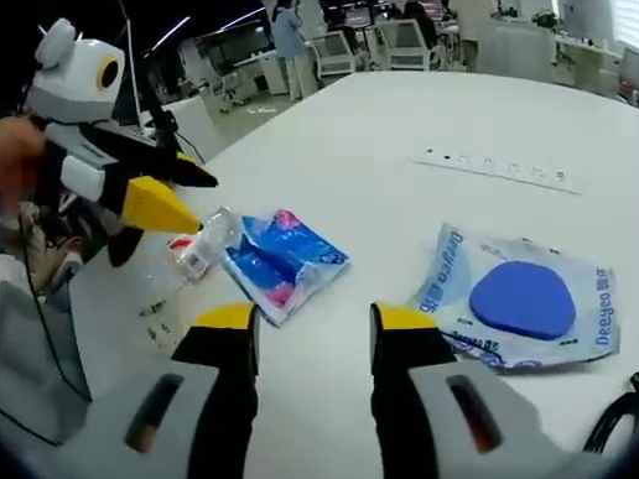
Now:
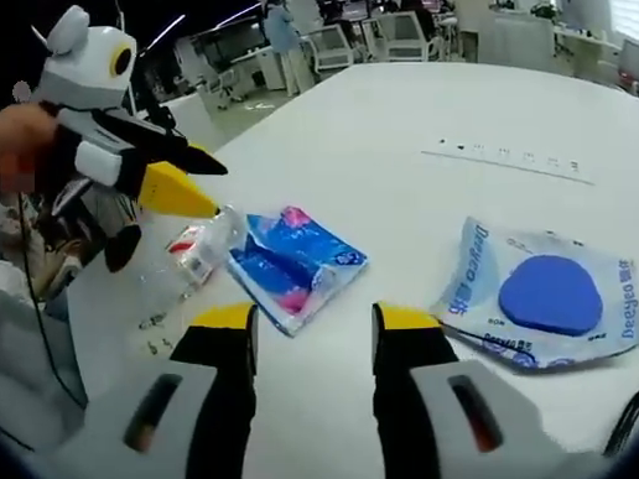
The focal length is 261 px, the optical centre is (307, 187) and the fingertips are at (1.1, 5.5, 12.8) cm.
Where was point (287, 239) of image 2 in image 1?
[278, 239]
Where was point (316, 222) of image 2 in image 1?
[305, 225]
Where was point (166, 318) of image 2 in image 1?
[165, 305]
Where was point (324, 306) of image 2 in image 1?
[307, 300]
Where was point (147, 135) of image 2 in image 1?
[136, 147]
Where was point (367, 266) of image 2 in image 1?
[348, 266]
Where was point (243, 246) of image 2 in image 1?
[238, 245]
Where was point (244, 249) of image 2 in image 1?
[239, 248]
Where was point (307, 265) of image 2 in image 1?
[294, 263]
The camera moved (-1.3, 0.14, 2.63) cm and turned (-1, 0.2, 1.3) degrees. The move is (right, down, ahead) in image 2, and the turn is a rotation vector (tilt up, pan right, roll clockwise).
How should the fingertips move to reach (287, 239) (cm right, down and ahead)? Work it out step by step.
In image 1: (278, 239)
Lens distortion: small
With the camera's turn undone = (278, 239) rotated by (1, -0.2, -1.3) degrees = (278, 235)
Shift in x = 278 - 287 = -9 px, too small to triangulate
Depth by eye ≈ 29.0 cm
Right of the camera = (x - centre x) * depth / focal length = (287 - 307) * 29.0 / 261 = -2.2 cm
Down from the camera = (y - centre y) * depth / focal length = (239 - 187) * 29.0 / 261 = 5.8 cm
Offset = (right, down, depth) - fingertips = (-2.2, 5.8, 29.0) - (1.1, 5.5, 12.8) = (-3.3, 0.3, 16.2) cm
If I closed now, would that point be between the fingertips? no
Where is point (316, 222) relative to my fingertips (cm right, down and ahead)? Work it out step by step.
In image 1: (305, 225)
Lens distortion: small
With the camera's turn undone = (305, 225) rotated by (1, -0.2, -1.3) degrees = (305, 220)
Shift in x = 305 - 316 = -11 px
Pixels from centre = 305 - 307 = -2 px
Depth = (focal length * move right - pixels from centre * move ahead) / shift = (261 * (-1.3) - (-2) * 2.63) / (-11) = (-339.3 - (-5.26)) / (-11) = -334.04 / (-11) = 30.4 cm
Right of the camera = (x - centre x) * depth / focal length = (316 - 307) * 30.4 / 261 = 1.0 cm
Down from the camera = (y - centre y) * depth / focal length = (222 - 187) * 30.4 / 261 = 4.1 cm
Offset = (right, down, depth) - fingertips = (1.0, 4.1, 30.4) - (1.1, 5.5, 12.8) = (-0.1, -1.4, 17.6) cm
If I closed now, would that point be between the fingertips? no
